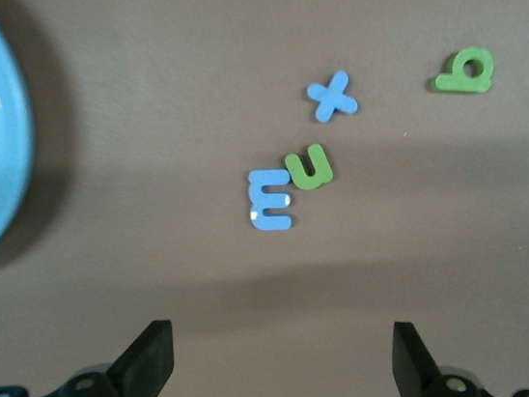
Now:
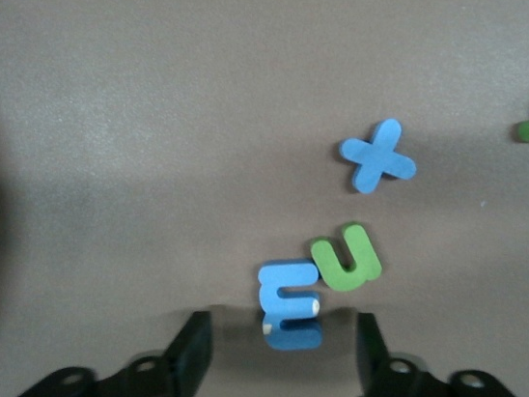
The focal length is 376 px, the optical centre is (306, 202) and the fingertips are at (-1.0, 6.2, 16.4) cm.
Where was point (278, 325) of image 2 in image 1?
[261, 212]
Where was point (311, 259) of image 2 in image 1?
[285, 167]
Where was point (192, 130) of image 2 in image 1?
[206, 75]
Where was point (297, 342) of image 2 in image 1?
[274, 224]
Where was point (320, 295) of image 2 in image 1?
[290, 192]
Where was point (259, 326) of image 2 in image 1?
[248, 212]
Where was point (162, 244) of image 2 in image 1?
[181, 155]
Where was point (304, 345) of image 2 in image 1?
[279, 226]
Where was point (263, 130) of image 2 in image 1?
[254, 77]
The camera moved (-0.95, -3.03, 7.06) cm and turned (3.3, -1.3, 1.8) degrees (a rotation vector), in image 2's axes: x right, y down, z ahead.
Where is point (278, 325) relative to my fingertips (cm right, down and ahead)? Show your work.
In image 1: (261, 212)
Lens distortion: small
Corrected for the turn = (261, 212) rotated by (-3.3, 1.3, -1.8) degrees = (270, 235)
Shift in y = 235 - 325 = -90 px
Pixels from centre = 235 - 202 = 33 px
Depth = (focal length × move down - pixels from centre × move ahead) / shift = (376 × (-3.03) - 33 × 7.06) / (-90) = (-1139.28 - 232.98) / (-90) = -1372.26 / (-90) = 15.2 cm
Right of the camera = (x - centre x) × depth / focal length = (278 - 306) × 15.2 / 376 = -1.1 cm
Down from the camera = (y - centre y) × depth / focal length = (325 - 202) × 15.2 / 376 = 5.0 cm
From the fingertips = (right, down, depth) - fingertips = (-1.1, 5.0, 15.2) - (-1.0, 6.2, 16.4) = (-0.1, -1.2, -1.2) cm
Would the fingertips close on that exact spot? maybe
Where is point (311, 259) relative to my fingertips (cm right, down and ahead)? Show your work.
In image 1: (285, 167)
Lens distortion: small
Corrected for the turn = (285, 167) rotated by (-3.3, 1.3, -1.8) degrees = (293, 189)
Shift in y = 189 - 259 = -70 px
Pixels from centre = 189 - 202 = -13 px
Depth = (focal length × move down - pixels from centre × move ahead) / shift = (376 × (-3.03) - (-13) × 7.06) / (-70) = (-1139.28 - (-91.78)) / (-70) = -1047.5 / (-70) = 15.0 cm
Right of the camera = (x - centre x) × depth / focal length = (311 - 306) × 15.0 / 376 = 0.2 cm
Down from the camera = (y - centre y) × depth / focal length = (259 - 202) × 15.0 / 376 = 2.3 cm
From the fingertips = (right, down, depth) - fingertips = (0.2, 2.3, 15.0) - (-1.0, 6.2, 16.4) = (1.2, -3.9, -1.4) cm
Would the fingertips close on that exact spot? no
